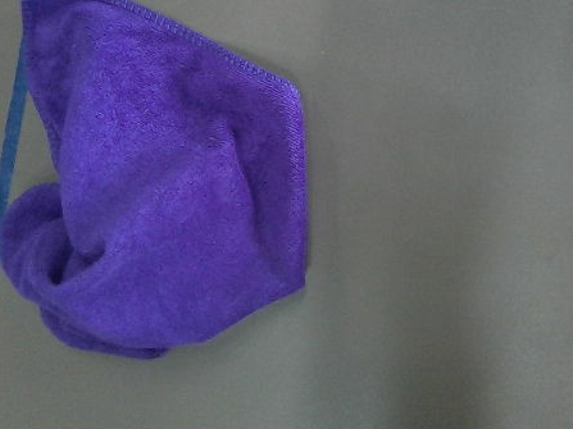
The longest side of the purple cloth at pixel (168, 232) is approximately 19.0cm.
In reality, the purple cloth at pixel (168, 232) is 12.7cm wide.
